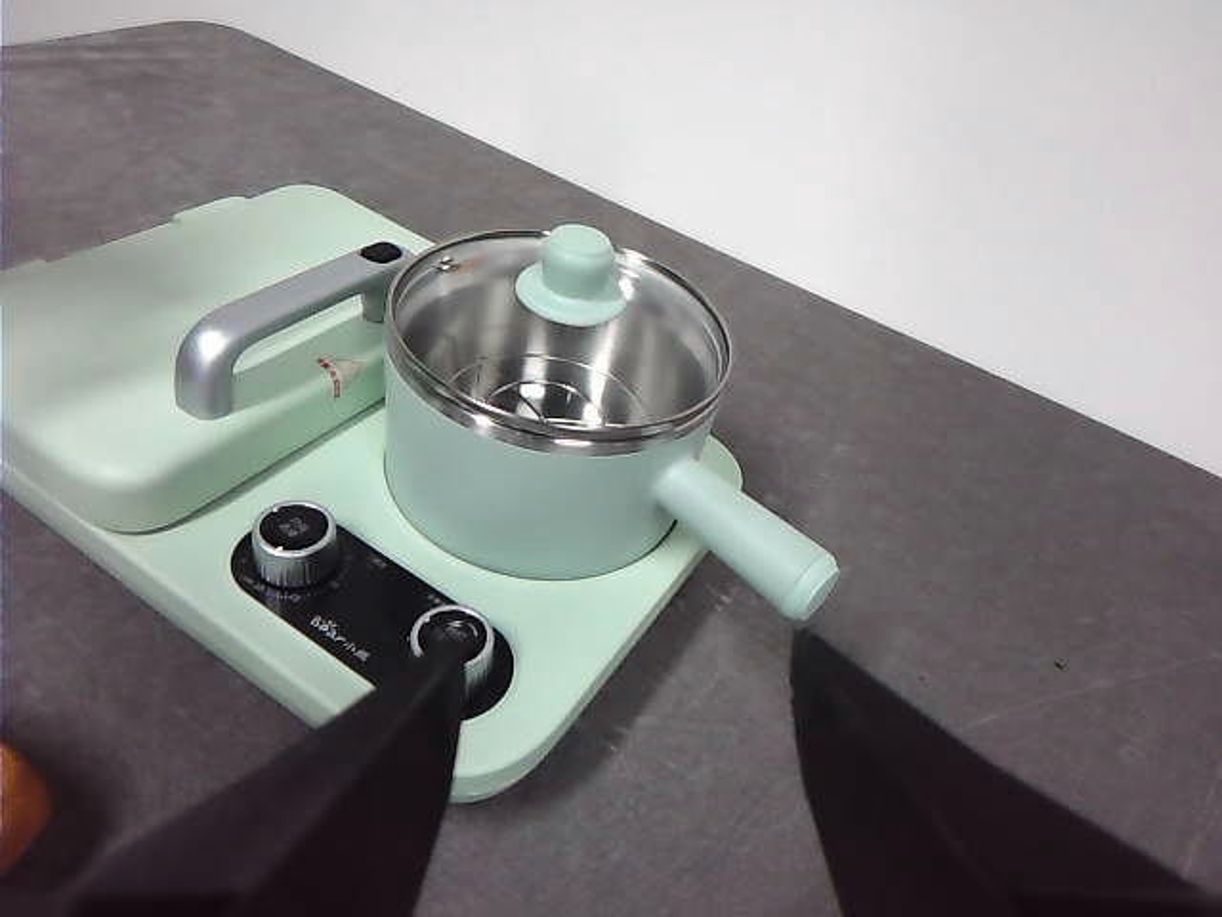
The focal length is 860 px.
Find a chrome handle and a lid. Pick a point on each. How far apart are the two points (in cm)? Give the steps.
Chrome handle: pixel (239, 323), depth ≈ 37.2 cm
Lid: pixel (569, 316), depth ≈ 36.3 cm
Gap across the image ≈ 14.3 cm
Depth gap = 37.2 - 36.3 = 0.9 cm
Distance = √(gap across the image² + depth gap²) = √(14.3² + 0.9²) = 14.3 cm
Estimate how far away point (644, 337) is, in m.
0.416
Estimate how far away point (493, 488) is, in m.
0.358
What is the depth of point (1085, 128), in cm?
61.9
